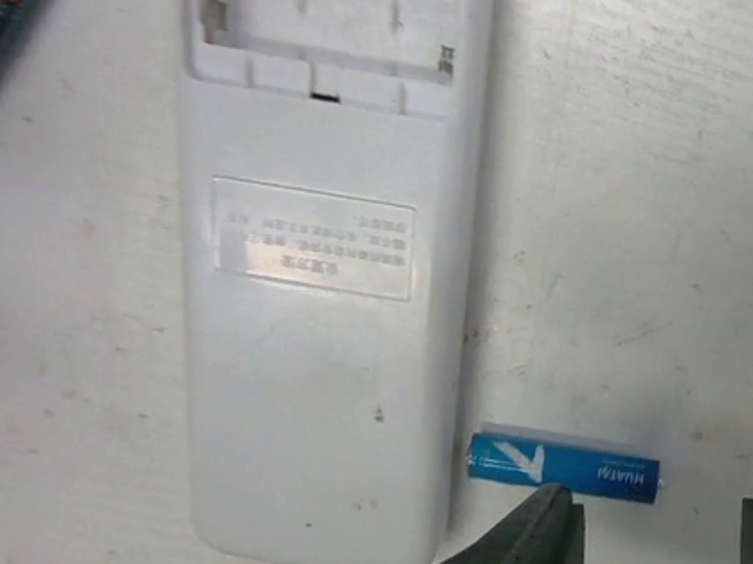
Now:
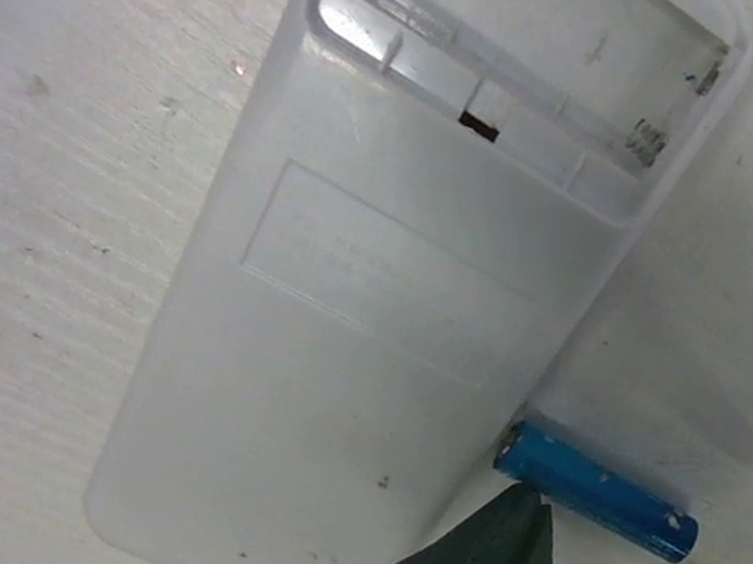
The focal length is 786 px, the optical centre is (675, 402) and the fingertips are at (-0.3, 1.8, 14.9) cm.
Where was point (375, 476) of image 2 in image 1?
[371, 412]
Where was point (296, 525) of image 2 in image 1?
[335, 481]
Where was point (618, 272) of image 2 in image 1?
[479, 166]
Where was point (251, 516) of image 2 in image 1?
[300, 486]
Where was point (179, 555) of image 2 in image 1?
[265, 543]
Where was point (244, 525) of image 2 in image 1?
[300, 496]
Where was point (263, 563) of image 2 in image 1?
[325, 528]
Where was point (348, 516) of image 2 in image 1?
[368, 458]
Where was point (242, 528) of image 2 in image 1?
[300, 500]
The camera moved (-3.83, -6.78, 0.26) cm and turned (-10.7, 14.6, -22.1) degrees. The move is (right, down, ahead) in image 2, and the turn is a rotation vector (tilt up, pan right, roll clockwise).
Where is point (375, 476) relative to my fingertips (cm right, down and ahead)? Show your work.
In image 1: (371, 412)
Lens distortion: small
Corrected for the turn = (371, 412) rotated by (10.7, -14.6, 22.1) degrees = (153, 77)
Disparity in y = 77 - 476 = -399 px
Pixels from centre = 77 - 402 = -325 px
Depth = (focal length · move down - pixels from centre · move ahead) / disparity = (786 · (-6.78) - (-325) · 0.26) / (-399) = (-5329.08 - (-84.5)) / (-399) = -5244.58 / (-399) = 13.1 cm
Right of the camera = (x - centre x) · depth / focal length = (375 - 675) · 13.1 / 786 = -5.0 cm
Down from the camera = (y - centre y) · depth / focal length = (476 - 402) · 13.1 / 786 = 1.2 cm
From the fingertips = (right, down, depth) - fingertips = (-5.0, 1.2, 13.1) - (-0.3, 1.8, 14.9) = (-4.7, -0.6, -1.8) cm
Between the fingers? maybe
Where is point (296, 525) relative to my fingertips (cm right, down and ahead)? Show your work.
In image 1: (335, 481)
Lens distortion: small
Corrected for the turn = (335, 481) rotated by (10.7, -14.6, 22.1) degrees = (82, 136)
Disparity in y = 136 - 525 = -389 px
Pixels from centre = 136 - 402 = -266 px
Depth = (focal length · move down - pixels from centre · move ahead) / disparity = (786 · (-6.78) - (-266) · 0.26) / (-389) = (-5329.08 - (-69.16)) / (-389) = -5259.92 / (-389) = 13.5 cm
Right of the camera = (x - centre x) · depth / focal length = (296 - 675) · 13.5 / 786 = -6.5 cm
Down from the camera = (y - centre y) · depth / focal length = (525 - 402) · 13.5 / 786 = 2.1 cm
From the fingertips = (right, down, depth) - fingertips = (-6.5, 2.1, 13.5) - (-0.3, 1.8, 14.9) = (-6.2, 0.3, -1.4) cm
Between the fingers? no
